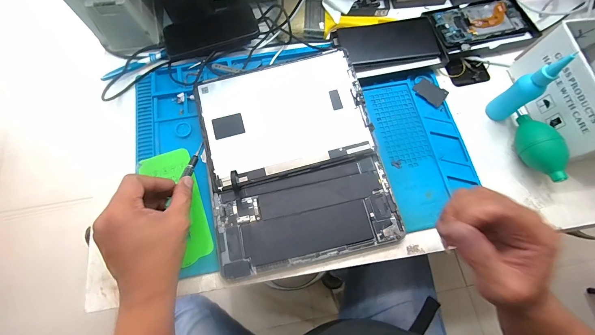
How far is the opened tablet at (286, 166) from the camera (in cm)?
37.8
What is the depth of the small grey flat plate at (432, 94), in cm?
42.5
